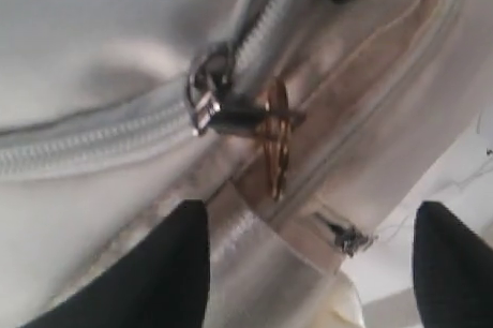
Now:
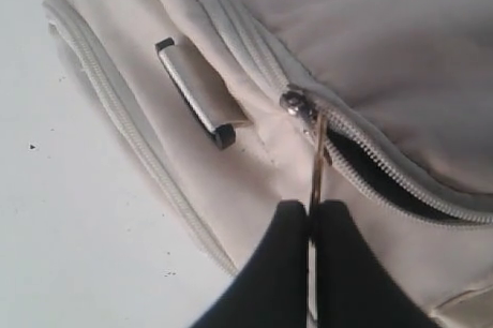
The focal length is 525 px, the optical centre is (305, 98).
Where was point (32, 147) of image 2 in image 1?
out of view
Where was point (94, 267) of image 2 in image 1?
out of view
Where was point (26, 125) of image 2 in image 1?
out of view
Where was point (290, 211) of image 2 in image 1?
on the gripper
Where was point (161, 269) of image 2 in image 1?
out of view
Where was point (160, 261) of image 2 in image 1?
out of view
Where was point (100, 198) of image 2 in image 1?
out of view
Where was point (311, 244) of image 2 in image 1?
on the gripper
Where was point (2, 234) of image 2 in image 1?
out of view
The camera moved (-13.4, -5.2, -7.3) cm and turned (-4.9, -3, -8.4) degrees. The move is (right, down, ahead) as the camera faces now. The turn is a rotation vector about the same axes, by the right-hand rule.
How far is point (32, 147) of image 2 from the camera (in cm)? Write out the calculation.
Match in image 1: out of view, so can't triangulate
Estimated depth ≈ 46.3 cm
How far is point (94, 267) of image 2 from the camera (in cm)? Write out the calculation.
Match in image 1: out of view, so can't triangulate
Estimated depth ≈ 44.2 cm
